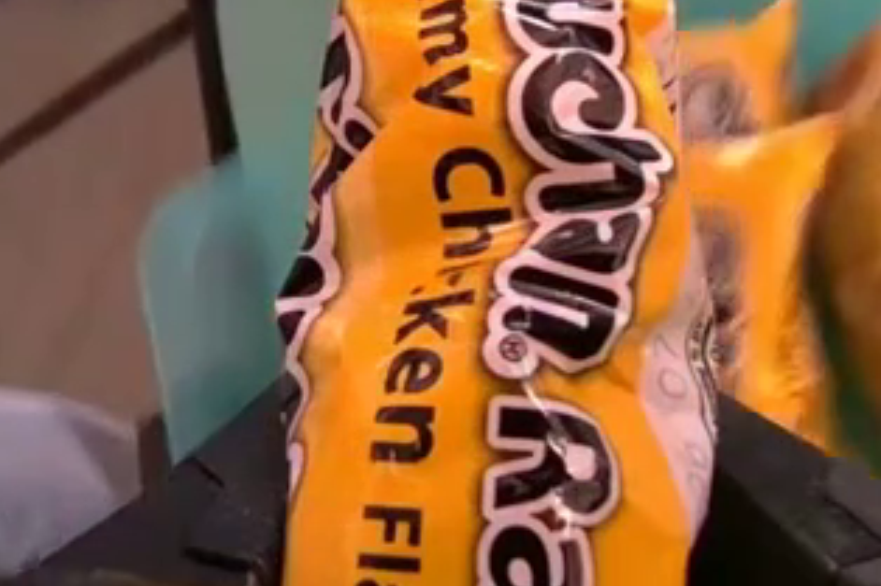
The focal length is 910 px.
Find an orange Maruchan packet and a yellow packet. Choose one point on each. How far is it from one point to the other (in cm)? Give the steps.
Orange Maruchan packet: pixel (492, 304), depth ≈ 6.6 cm
Yellow packet: pixel (753, 217), depth ≈ 16.5 cm
Gap in the image plane ≈ 5.6 cm
Depth gap = 16.5 − 6.6 = 9.9 cm
Distance = √(gap in the image plane² + depth gap²) = √(5.6² + 9.9²) = 11.4 cm
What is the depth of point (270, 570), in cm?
6.2
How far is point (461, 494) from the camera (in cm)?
6.0
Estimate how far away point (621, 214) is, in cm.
6.9
